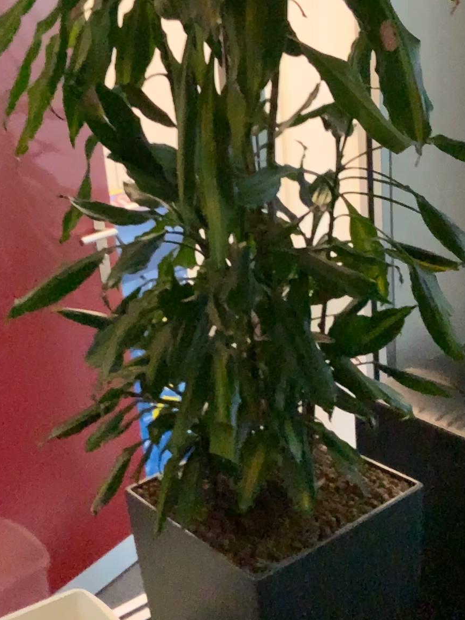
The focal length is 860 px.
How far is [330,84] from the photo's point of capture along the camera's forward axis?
1123 mm

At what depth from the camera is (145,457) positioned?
4.77 ft

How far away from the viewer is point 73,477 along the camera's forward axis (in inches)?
95.1

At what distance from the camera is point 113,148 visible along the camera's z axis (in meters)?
1.26

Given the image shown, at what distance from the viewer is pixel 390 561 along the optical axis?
5.01 feet

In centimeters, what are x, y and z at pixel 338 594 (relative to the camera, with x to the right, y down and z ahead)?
(18, 47, 144)

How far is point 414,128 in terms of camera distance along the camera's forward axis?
3.24 feet

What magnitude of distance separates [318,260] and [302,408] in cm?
24

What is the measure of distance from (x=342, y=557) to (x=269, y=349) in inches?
17.8

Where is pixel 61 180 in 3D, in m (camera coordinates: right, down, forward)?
(-0.45, -0.34, 2.27)

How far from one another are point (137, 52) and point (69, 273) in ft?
1.21

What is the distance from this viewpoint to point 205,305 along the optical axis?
1.17m

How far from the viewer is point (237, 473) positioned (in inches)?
53.4

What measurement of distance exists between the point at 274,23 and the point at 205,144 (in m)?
0.19

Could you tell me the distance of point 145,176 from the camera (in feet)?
4.20

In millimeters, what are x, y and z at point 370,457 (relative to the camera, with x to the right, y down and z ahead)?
(311, 332, 1936)
